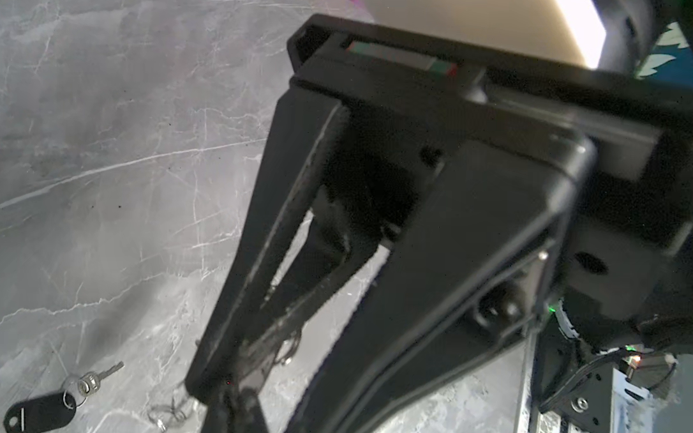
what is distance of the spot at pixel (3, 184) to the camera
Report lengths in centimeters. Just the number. 31.8
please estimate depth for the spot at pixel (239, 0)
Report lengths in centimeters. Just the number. 51.5
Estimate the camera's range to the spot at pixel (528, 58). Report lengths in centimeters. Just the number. 10.4
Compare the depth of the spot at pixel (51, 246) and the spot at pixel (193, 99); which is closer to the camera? spot at pixel (51, 246)
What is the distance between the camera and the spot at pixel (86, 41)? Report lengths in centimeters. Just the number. 40.1
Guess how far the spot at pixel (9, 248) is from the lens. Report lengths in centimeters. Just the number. 30.5
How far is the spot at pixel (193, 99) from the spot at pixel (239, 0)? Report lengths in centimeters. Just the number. 16.7
